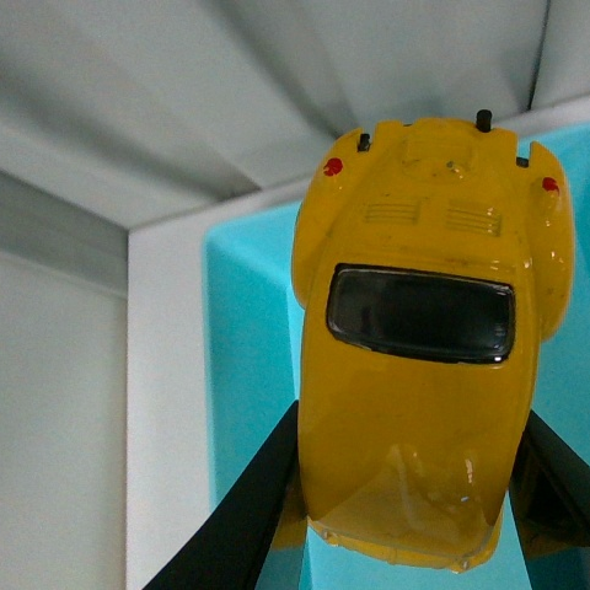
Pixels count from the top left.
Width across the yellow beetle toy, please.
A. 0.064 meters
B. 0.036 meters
B.

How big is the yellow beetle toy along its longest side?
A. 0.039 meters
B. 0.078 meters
B.

